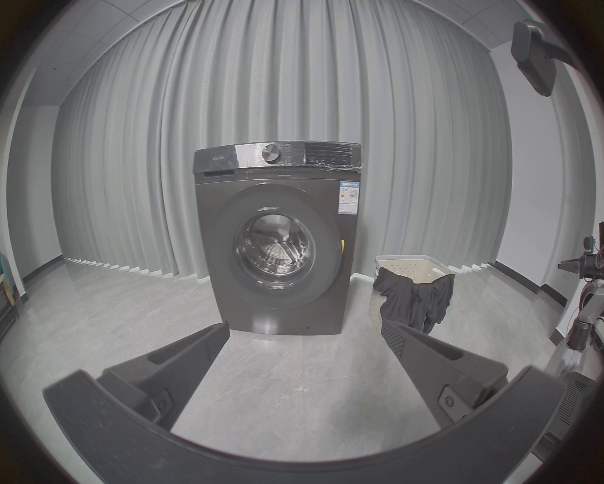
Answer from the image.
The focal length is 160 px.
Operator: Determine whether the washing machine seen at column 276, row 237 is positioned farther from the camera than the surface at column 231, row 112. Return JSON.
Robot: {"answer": false}
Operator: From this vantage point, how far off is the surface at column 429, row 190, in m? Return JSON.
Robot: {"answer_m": 1.013}
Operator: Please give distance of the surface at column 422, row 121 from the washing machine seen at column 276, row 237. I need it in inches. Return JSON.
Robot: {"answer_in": 54.1}
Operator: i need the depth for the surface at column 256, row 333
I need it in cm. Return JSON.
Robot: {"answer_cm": 74.3}
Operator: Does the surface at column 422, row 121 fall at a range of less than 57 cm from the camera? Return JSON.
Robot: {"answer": false}
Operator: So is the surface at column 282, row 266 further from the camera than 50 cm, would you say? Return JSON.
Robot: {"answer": true}
